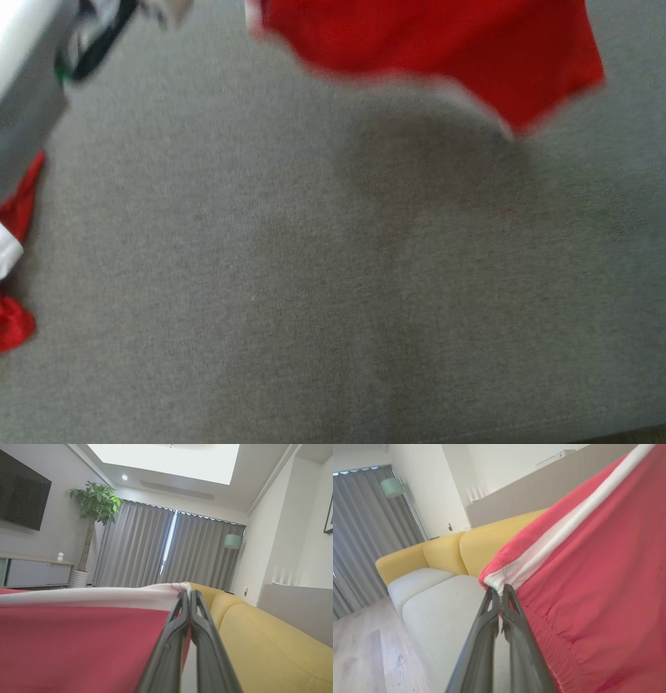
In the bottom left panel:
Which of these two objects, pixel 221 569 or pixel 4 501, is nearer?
pixel 4 501

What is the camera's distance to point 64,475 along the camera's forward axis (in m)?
2.833

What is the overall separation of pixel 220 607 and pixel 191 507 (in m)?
2.603

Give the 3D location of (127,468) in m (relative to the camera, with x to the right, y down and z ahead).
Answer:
(-0.680, -1.782, 3.285)

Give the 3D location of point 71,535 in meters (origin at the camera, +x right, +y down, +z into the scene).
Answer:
(-1.643, -0.570, 3.238)

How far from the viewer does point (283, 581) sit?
4.642 feet

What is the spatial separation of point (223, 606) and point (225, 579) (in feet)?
6.610

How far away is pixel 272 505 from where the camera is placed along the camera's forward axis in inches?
74.12

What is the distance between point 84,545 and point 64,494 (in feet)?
2.801

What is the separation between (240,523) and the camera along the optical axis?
339.6 centimetres

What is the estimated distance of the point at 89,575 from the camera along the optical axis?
3879 mm

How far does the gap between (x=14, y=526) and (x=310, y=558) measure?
10.789 feet

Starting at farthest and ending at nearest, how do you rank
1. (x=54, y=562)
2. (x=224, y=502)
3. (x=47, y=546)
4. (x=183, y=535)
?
(x=183, y=535) > (x=224, y=502) > (x=47, y=546) > (x=54, y=562)

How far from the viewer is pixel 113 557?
394.8 cm

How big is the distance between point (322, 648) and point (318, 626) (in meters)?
0.347

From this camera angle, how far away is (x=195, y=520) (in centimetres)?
363.9

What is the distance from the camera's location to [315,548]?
49.09 inches

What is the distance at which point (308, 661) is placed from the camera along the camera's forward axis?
34.9 cm

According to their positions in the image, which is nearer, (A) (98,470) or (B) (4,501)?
(B) (4,501)

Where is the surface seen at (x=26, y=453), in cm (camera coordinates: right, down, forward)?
(-168.1, -138.0, 227.1)

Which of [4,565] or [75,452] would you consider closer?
[4,565]

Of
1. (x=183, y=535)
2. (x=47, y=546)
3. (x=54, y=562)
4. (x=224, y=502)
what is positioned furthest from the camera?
(x=183, y=535)

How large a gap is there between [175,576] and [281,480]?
2.429 metres
